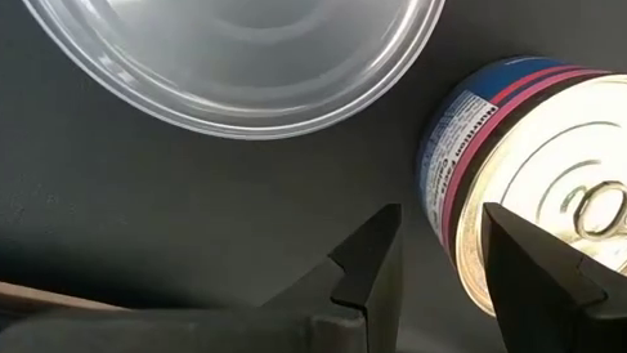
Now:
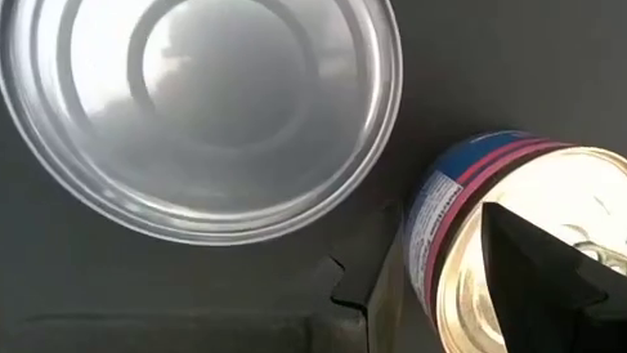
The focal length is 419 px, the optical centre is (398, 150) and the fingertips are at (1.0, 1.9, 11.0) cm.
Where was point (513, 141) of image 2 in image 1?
[553, 65]
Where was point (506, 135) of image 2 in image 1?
[545, 60]
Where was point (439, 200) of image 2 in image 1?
[469, 120]
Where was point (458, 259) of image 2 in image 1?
[485, 185]
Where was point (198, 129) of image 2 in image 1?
[214, 6]
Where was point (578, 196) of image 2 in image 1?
[617, 130]
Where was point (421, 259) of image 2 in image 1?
[443, 180]
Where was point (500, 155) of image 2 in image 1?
[540, 77]
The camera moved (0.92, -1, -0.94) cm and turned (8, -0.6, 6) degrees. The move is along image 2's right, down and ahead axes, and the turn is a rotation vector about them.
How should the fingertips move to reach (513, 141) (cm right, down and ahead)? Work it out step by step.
Same point in image 1: (553, 65)
Lens distortion: small
Without the rotation = (553, 65) rotated by (-8, 0.6, -6) degrees = (548, 109)
Shift in x = 548 - 513 = 35 px
Pixels from centre = 548 - 398 = 150 px
Depth = (focal length * move right - pixels from centre * move ahead) / shift = (419 * 0.92 - 150 * (-0.94)) / 35 = (385.48 - (-141)) / 35 = 526.48 / 35 = 15.0 cm
Right of the camera = (x - centre x) * depth / focal length = (513 - 398) * 15.0 / 419 = 4.1 cm
Down from the camera = (y - centre y) * depth / focal length = (141 - 150) * 15.0 / 419 = -0.3 cm
From the fingertips = (right, down, depth) - fingertips = (4.1, -0.3, 15.0) - (1.0, 1.9, 11.0) = (3.1, -2.2, 4.0) cm
Between the fingers? no
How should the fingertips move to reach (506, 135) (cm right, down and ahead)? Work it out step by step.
Same point in image 1: (545, 60)
Lens distortion: small
Without the rotation = (545, 60) rotated by (-8, 0.6, -6) degrees = (540, 105)
Shift in x = 540 - 506 = 34 px
Pixels from centre = 540 - 398 = 142 px
Depth = (focal length * move right - pixels from centre * move ahead) / shift = (419 * 0.92 - 142 * (-0.94)) / 34 = (385.48 - (-133.48)) / 34 = 518.96 / 34 = 15.3 cm
Right of the camera = (x - centre x) * depth / focal length = (506 - 398) * 15.3 / 419 = 3.9 cm
Down from the camera = (y - centre y) * depth / focal length = (135 - 150) * 15.3 / 419 = -0.5 cm
From the fingertips = (right, down, depth) - fingertips = (3.9, -0.5, 15.3) - (1.0, 1.9, 11.0) = (2.9, -2.4, 4.3) cm
Between the fingers? no
